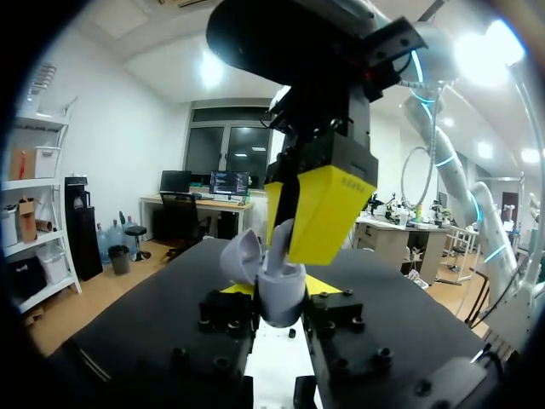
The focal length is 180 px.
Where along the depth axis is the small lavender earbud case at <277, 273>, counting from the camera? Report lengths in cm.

It's roughly 7.6 centimeters from the lens.

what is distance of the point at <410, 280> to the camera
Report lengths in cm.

37.9 centimeters or so.

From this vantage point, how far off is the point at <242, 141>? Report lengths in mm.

Somewhere near 2978 millimeters.

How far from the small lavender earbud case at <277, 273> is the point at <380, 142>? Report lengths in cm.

Straight line: 324.1 centimeters.

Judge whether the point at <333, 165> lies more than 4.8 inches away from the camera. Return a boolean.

False

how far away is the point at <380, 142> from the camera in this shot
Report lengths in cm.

Its depth is about 258.1 centimeters.

